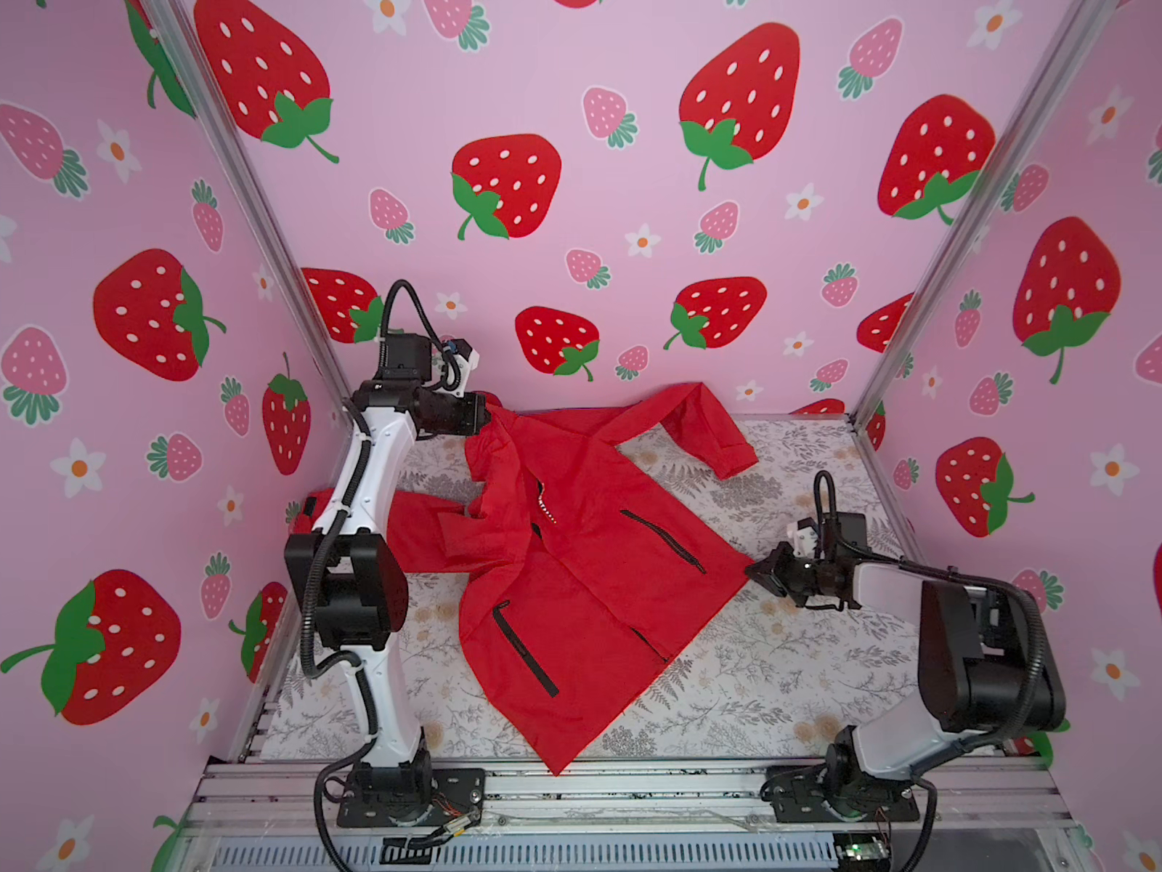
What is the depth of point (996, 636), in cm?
51.8
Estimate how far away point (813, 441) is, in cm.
118.9
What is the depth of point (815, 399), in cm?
123.9
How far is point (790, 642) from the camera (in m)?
0.899
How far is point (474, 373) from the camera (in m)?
0.837
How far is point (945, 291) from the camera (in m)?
0.987
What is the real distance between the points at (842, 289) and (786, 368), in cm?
19.7
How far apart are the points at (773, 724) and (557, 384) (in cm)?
77.0
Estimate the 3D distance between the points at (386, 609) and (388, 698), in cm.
13.3
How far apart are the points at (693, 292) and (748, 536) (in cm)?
48.8
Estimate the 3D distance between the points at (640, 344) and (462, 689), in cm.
74.7
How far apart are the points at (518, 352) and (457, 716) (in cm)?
71.1
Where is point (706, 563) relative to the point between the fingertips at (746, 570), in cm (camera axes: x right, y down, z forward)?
-6.5, -0.6, 3.1
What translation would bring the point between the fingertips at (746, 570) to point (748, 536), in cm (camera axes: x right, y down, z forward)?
2.9, -5.0, 7.8
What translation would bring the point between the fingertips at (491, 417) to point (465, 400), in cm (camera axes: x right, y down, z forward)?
-2.1, -1.7, -10.2
